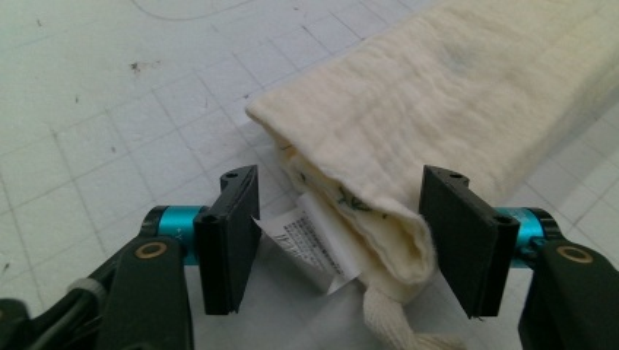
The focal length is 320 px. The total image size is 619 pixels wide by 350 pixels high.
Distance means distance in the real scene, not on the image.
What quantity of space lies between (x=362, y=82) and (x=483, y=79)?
0.042 m

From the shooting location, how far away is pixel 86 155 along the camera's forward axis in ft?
0.391

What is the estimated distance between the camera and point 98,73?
139 mm

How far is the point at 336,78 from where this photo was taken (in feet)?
0.331

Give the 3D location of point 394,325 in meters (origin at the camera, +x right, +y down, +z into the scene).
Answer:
(0.023, 0.040, 0.083)

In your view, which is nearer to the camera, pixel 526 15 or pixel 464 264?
pixel 464 264

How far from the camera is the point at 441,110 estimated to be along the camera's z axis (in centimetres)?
10.0

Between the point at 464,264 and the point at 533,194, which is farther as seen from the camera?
the point at 533,194

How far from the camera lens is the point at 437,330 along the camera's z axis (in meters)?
0.098

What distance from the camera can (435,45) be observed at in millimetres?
113

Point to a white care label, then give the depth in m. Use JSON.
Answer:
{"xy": [305, 244], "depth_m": 0.096}

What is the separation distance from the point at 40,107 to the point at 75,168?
1.43 inches

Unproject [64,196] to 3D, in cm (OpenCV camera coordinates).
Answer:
(-8.6, 0.7, 11.1)

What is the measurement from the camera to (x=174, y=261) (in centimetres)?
5.9

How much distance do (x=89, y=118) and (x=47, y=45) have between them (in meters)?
0.052

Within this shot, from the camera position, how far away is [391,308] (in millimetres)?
85

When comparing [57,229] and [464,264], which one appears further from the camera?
[57,229]

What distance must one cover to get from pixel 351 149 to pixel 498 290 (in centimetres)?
4.8
